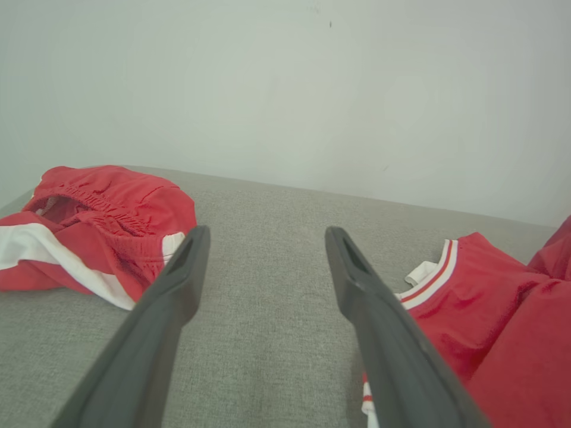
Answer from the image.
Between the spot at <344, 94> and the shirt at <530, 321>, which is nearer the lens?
The closer one is the shirt at <530, 321>.

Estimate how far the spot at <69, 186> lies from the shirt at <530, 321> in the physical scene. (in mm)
It comes to 392mm.

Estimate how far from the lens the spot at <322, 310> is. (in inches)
It's 9.5in away.

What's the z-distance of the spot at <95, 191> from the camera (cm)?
Close to 26.3cm.

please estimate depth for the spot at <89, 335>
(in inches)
Around 7.3in.

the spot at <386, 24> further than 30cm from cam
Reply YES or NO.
YES

